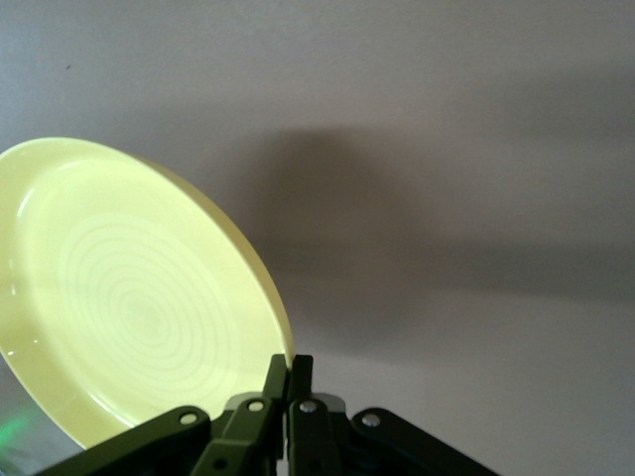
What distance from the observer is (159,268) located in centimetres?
18.6

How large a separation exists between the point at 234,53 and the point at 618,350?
0.316 m

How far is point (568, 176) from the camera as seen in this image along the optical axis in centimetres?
21.5

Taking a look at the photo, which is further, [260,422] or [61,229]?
[61,229]

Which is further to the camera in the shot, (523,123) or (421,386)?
(421,386)

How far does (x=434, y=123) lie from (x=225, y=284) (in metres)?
0.152

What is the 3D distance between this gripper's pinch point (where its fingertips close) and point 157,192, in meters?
0.099

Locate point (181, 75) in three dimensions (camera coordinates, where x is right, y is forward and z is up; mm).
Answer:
(-98, 268, 115)

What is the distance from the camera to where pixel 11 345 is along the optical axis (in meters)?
0.216

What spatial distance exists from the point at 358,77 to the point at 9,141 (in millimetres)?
331

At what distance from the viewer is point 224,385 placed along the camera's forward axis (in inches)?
7.83

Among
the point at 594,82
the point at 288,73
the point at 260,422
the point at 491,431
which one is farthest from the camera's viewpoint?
the point at 491,431

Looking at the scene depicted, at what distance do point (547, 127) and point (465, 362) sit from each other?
0.175 meters

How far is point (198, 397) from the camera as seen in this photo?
209 millimetres

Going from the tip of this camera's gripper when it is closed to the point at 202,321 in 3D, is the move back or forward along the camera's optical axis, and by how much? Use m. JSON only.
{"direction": "forward", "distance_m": 0.026}

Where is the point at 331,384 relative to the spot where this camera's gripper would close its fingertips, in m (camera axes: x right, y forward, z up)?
(0.021, 0.181, -0.071)

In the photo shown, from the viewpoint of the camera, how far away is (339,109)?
9.53 inches

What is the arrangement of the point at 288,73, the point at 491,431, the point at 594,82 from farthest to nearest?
the point at 491,431 → the point at 288,73 → the point at 594,82

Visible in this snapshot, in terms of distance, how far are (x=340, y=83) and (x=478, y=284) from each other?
15.9cm

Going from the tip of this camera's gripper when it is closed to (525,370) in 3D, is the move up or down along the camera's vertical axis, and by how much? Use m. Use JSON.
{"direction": "down", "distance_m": 0.035}

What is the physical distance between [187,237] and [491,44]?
0.185 metres

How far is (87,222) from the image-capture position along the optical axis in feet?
0.618

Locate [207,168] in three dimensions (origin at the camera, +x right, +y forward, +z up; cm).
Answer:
(-8.6, 29.2, 5.5)

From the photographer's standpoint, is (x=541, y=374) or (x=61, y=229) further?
(x=541, y=374)

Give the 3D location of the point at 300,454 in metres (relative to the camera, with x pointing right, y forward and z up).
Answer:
(-0.005, 0.090, -0.051)

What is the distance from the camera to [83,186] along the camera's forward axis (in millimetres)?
179

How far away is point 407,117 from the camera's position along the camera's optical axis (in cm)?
23.1
